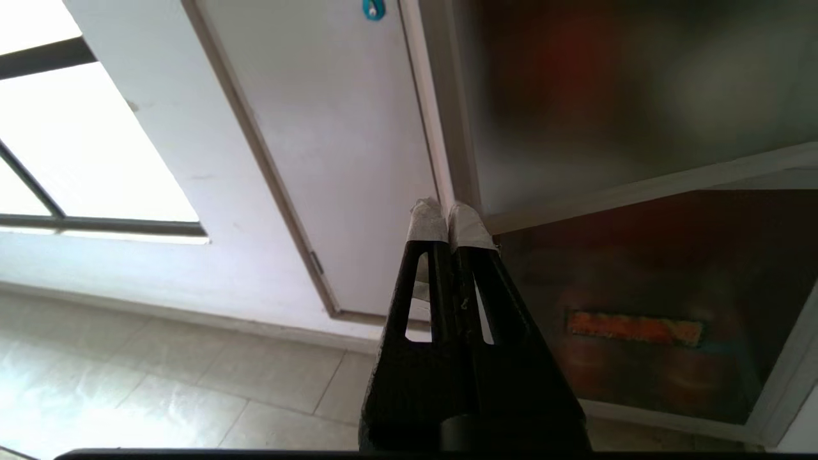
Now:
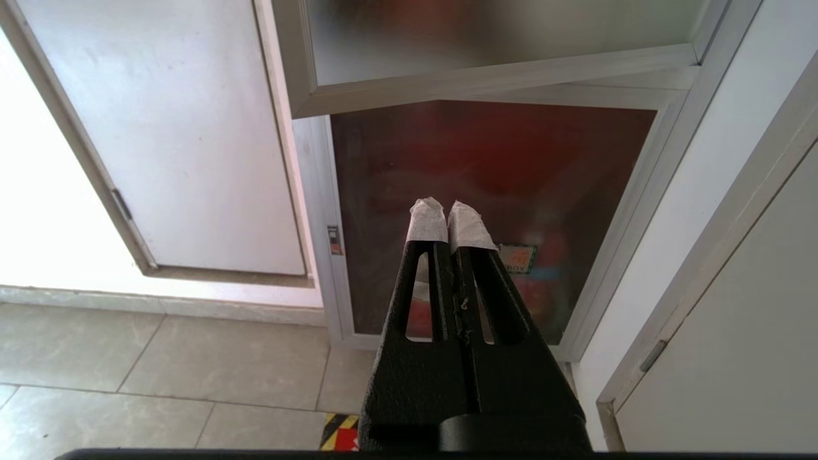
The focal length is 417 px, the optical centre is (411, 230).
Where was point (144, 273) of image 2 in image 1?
[331, 316]
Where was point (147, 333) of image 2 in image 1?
[333, 365]
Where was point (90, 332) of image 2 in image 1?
[292, 361]
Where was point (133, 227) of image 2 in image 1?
[324, 280]
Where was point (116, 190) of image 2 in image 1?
[313, 252]
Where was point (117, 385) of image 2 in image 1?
[313, 408]
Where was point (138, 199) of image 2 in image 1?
[329, 259]
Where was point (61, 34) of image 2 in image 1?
[283, 145]
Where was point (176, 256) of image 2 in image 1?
[356, 304]
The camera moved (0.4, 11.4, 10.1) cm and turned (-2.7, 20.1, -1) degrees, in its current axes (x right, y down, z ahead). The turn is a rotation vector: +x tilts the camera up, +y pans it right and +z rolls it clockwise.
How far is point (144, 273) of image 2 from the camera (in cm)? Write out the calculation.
In image 1: (331, 316)
Lens distortion: small
Without the rotation = (331, 316) rotated by (2.7, -20.1, 1) degrees = (161, 303)
Shift in y = 303 - 273 = 30 px
Pixels from centre = 303 - 230 = 73 px
Depth = (focal length · move down - pixels from centre · move ahead) / shift = (417 · 11.4 - 73 · 10.1) / 30 = (4753.8 - 737.3) / 30 = 4016.5 / 30 = 133.9 cm
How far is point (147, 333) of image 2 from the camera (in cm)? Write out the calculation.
In image 1: (333, 365)
Lens distortion: small
Without the rotation = (333, 365) rotated by (2.7, -20.1, 1) degrees = (163, 358)
Shift in y = 358 - 333 = 25 px
Pixels from centre = 358 - 230 = 128 px
Depth = (focal length · move down - pixels from centre · move ahead) / shift = (417 · 11.4 - 128 · 10.1) / 25 = (4753.8 - 1292.8) / 25 = 3461 / 25 = 138.4 cm
